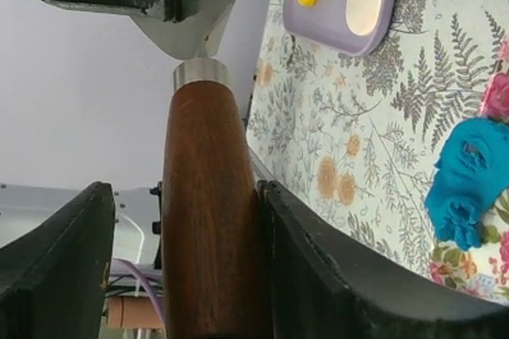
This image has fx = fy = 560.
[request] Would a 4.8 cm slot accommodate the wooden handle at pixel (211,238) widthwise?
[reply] Yep.
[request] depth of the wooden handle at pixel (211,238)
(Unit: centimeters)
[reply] About 12.6 cm.
